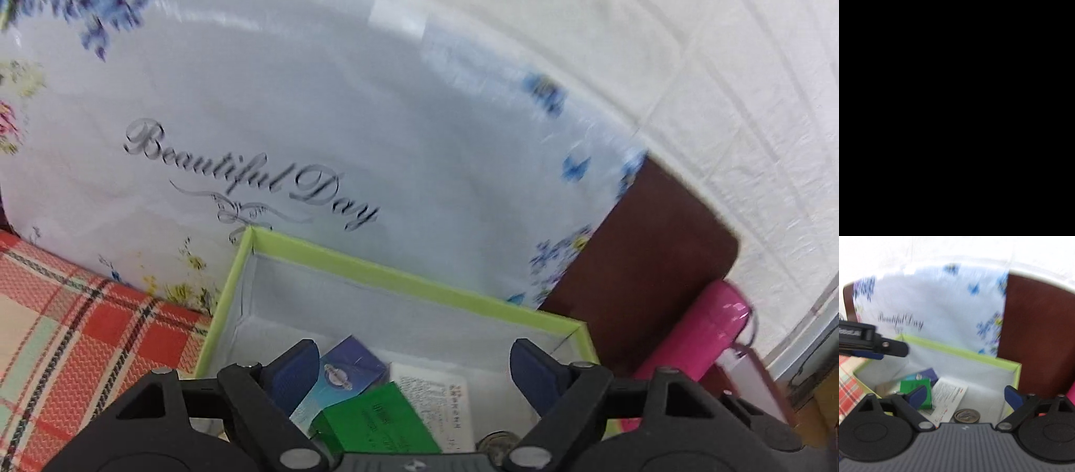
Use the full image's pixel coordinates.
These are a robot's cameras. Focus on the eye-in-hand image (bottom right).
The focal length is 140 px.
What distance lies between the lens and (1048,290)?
15.1cm

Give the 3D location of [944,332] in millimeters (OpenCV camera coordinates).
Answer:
(-24, -42, 265)

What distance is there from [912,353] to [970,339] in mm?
163

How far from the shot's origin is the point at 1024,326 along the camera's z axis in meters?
0.195

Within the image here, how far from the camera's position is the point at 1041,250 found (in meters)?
0.134

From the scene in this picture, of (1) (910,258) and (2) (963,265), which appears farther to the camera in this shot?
(1) (910,258)

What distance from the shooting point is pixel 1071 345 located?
0.556ft

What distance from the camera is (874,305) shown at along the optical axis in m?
0.313

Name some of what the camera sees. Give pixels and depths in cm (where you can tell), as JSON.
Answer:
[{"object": "green carton", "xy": [923, 383]}, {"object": "printed leaflet", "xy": [950, 399], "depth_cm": 24.7}, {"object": "blue carton", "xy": [927, 375]}, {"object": "brown board", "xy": [1046, 334], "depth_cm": 18.4}]

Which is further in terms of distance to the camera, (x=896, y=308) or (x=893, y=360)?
(x=893, y=360)

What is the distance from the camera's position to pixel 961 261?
7.93 inches

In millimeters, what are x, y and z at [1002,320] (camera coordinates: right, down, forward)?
(73, -55, 207)

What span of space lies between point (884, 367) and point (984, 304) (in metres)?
0.252

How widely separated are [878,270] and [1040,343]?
43.3 cm

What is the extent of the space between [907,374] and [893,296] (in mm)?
196

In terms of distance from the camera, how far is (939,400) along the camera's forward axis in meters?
0.246

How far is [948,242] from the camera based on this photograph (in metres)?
0.187

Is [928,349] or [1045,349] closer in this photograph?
[1045,349]
